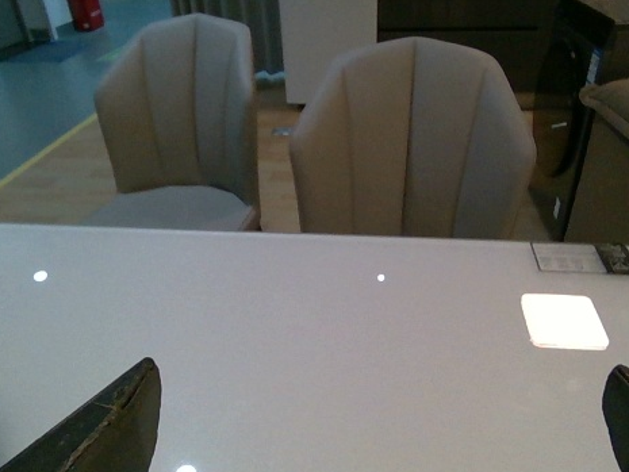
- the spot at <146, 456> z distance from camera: 0.093 m
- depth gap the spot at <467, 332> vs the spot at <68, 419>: 0.555 m
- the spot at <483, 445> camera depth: 0.496 m
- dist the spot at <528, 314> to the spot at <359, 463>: 0.307 m
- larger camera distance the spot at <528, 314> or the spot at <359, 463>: the spot at <528, 314>
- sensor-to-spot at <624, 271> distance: 0.730 m
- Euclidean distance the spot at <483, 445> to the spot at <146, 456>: 0.473 m
